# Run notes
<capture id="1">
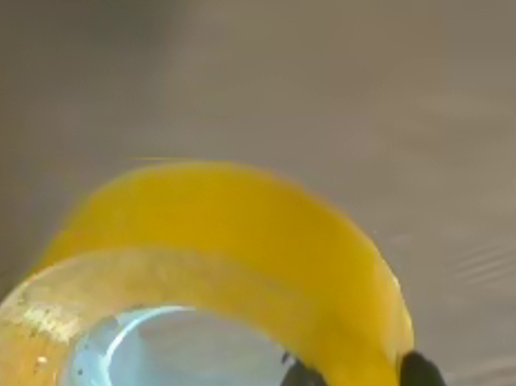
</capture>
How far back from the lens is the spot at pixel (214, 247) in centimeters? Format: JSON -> {"value_cm": 8.8}
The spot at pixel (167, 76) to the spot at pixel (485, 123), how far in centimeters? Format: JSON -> {"value_cm": 8.8}
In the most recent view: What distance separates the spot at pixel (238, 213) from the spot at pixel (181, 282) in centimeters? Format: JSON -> {"value_cm": 1.2}
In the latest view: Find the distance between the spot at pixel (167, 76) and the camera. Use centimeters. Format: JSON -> {"value_cm": 20.5}
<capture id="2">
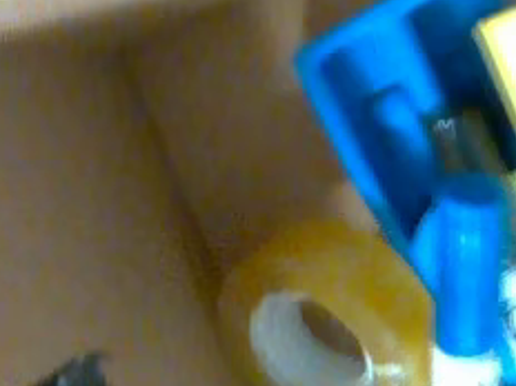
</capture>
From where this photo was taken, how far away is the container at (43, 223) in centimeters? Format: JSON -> {"value_cm": 14.3}
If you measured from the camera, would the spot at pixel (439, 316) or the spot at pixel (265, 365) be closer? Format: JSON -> {"value": "spot at pixel (439, 316)"}
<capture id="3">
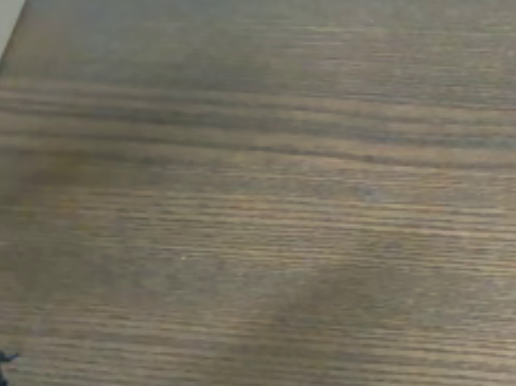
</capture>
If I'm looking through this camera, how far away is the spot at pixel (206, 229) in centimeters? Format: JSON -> {"value_cm": 25.0}
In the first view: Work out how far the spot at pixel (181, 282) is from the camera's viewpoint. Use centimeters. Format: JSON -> {"value_cm": 8.9}
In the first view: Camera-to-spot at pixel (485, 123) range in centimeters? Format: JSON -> {"value_cm": 18.0}
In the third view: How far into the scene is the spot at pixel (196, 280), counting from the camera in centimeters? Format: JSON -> {"value_cm": 24.0}
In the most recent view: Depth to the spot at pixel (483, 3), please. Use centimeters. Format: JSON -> {"value_cm": 29.0}
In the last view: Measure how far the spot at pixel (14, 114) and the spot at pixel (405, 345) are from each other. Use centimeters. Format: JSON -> {"value_cm": 17.8}
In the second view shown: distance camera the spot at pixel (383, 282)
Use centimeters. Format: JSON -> {"value_cm": 17.9}
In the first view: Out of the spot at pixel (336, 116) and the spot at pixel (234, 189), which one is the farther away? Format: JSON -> {"value": "spot at pixel (336, 116)"}
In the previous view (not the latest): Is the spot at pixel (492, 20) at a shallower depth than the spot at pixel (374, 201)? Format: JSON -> {"value": true}
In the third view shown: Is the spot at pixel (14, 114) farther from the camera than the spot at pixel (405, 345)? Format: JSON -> {"value": true}
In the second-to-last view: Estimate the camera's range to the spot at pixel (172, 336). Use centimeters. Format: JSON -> {"value_cm": 17.5}
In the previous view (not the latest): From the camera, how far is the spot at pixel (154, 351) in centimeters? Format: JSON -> {"value_cm": 16.6}
